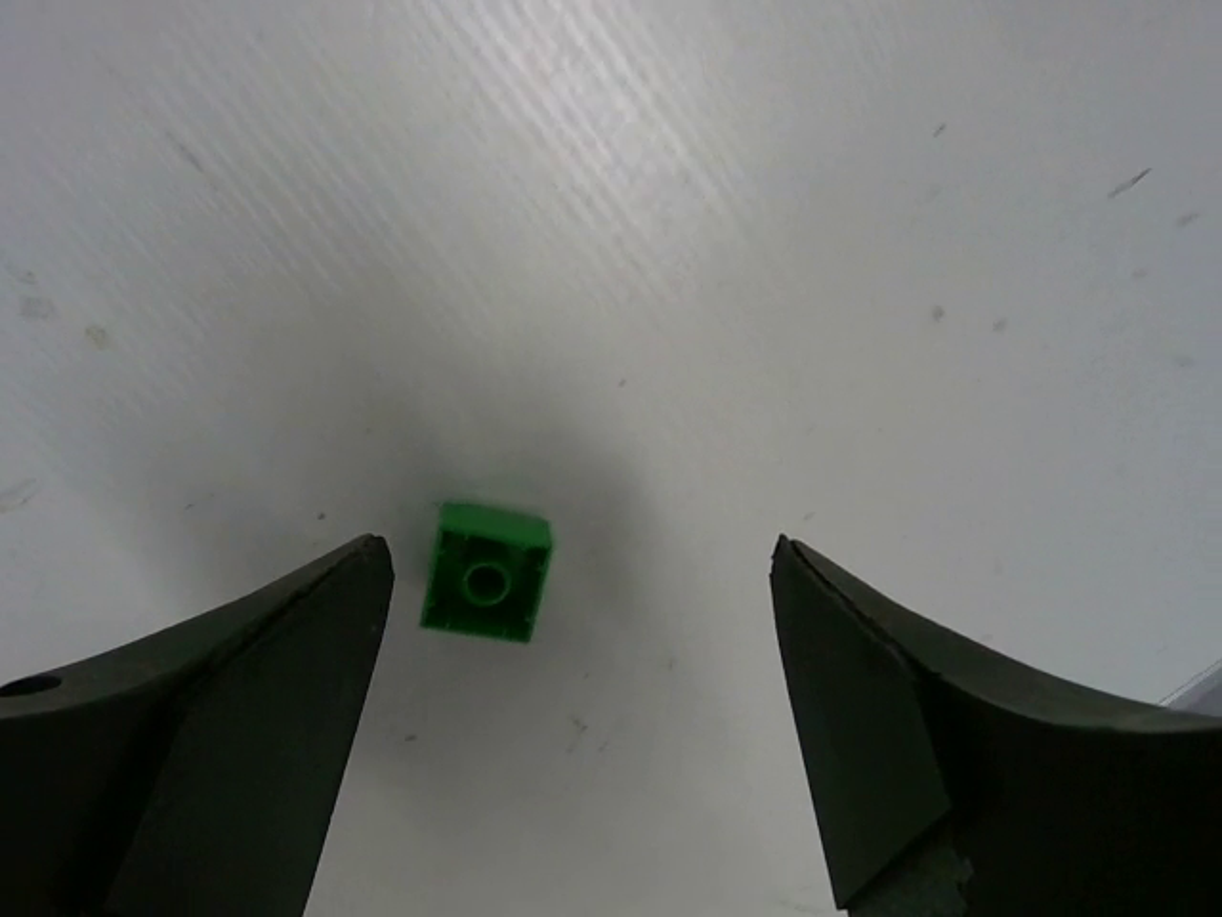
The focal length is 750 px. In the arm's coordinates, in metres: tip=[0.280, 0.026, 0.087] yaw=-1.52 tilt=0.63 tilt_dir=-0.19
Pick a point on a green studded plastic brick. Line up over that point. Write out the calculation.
Green studded plastic brick: at (489, 553)
Where the gripper would land: (547, 455)
Gap right in the image ≈ -0.017 m
Gap up in the image ≈ -0.022 m
Image right, in the arm's axes = (cos(yaw), sin(yaw)) = (cos(-1.52), sin(-1.52)) = (0.051, -0.999)
Image up, in the arm's axes = (-sin(yaw), cos(yaw)) = (0.999, 0.051)
Move = gap right × image right + gap up × image up = -0.017 × (0.051, -0.999) + (-0.022) × (0.999, 0.051) = (-0.023, 0.016) m
Goal = tip + move = (0.280, 0.026) + (-0.023, 0.016) = (0.257, 0.042) m
Length of the move = √((-0.023)² + 0.016²) = 0.028 m
Lined up already (within 0.02 m)? 0.028 ≥ 0.02, so no
